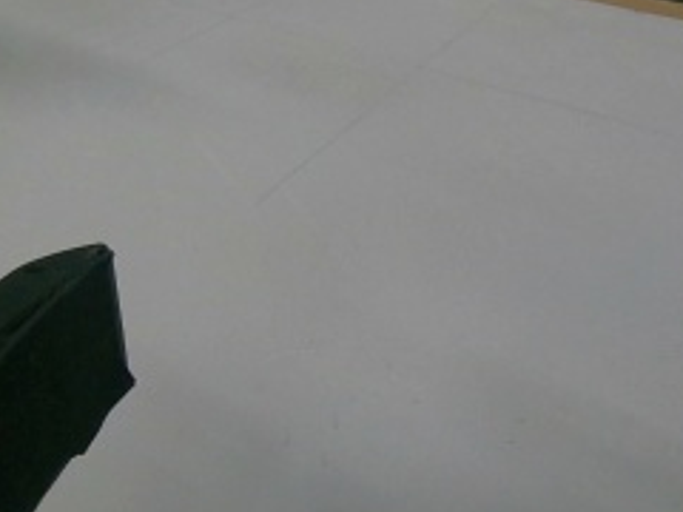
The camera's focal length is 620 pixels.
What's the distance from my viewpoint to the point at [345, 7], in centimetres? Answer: about 37.0 cm
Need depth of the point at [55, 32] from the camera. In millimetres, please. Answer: about 334 mm
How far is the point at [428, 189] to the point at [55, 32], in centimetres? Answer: about 23.1 cm
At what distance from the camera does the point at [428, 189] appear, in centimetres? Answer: about 23.3 cm
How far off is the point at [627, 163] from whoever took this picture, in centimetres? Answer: about 24.7 cm
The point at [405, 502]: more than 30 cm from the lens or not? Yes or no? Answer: no
